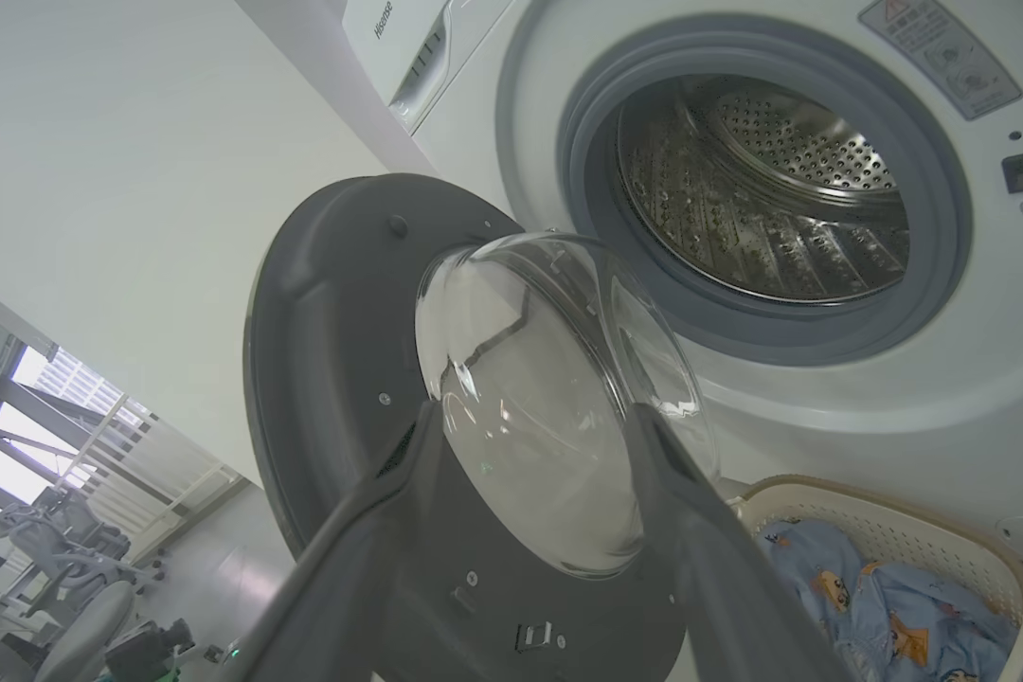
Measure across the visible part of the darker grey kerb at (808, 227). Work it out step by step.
Physical size ≈ 30.2 cm
Endpoints: (627, 40), (912, 333)
Size in the image = √((912 - 627)² + (333 - 40)²) = 409 px
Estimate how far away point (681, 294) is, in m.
0.55
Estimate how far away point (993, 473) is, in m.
0.38
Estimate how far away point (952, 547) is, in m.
0.43
